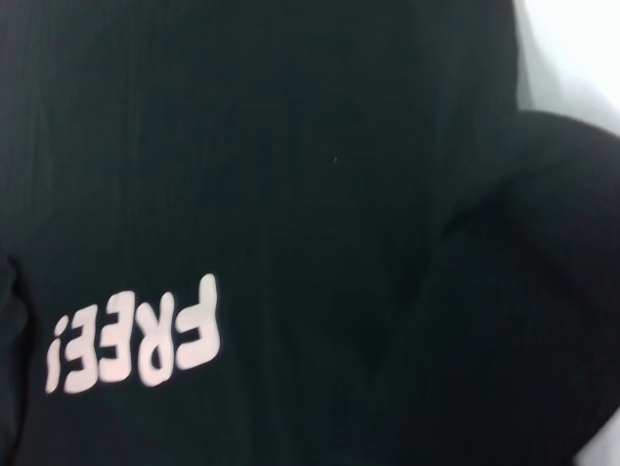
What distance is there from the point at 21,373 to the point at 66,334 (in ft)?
0.20

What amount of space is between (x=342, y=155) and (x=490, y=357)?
0.12 metres

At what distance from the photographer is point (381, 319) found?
249 millimetres

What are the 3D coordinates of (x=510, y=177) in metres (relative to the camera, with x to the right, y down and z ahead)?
(0.075, -0.021, 0.222)

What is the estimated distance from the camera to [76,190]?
455 millimetres

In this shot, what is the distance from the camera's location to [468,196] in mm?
231

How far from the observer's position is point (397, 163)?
0.26 meters

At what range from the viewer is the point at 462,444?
21.4 cm

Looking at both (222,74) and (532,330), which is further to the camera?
(222,74)

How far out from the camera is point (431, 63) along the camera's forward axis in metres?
0.26

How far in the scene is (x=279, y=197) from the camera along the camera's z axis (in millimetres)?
307

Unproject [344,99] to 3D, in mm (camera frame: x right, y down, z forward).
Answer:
(17, -65, 290)

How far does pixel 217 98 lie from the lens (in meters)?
0.36

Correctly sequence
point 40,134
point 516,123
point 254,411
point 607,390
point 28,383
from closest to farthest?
1. point 607,390
2. point 516,123
3. point 254,411
4. point 28,383
5. point 40,134

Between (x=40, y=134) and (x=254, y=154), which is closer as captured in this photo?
(x=254, y=154)

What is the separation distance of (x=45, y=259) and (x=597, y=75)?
1.330 ft

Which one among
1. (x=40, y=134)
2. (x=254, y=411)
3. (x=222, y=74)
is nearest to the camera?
(x=254, y=411)

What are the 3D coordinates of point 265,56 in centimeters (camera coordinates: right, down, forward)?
(-2.5, -10.0, 33.8)

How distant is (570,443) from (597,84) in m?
0.12

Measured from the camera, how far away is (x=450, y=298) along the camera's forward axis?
228 millimetres

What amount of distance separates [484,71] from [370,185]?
2.65 inches

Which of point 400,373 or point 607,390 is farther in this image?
point 400,373

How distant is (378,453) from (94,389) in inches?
8.69
